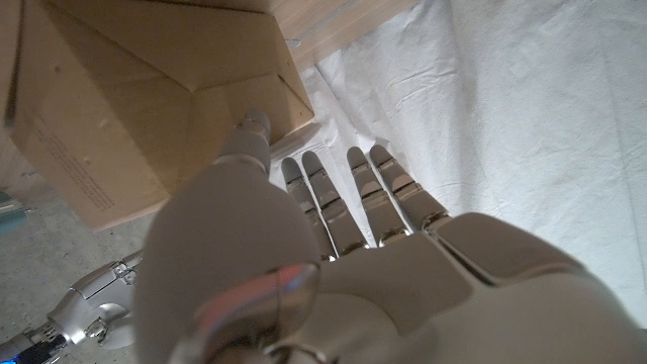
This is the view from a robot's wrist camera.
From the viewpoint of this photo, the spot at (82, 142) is 112 millimeters away.
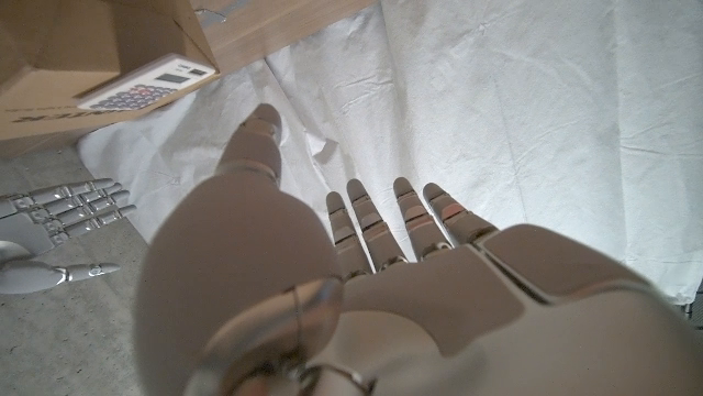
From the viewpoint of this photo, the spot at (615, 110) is 522 millimeters away.
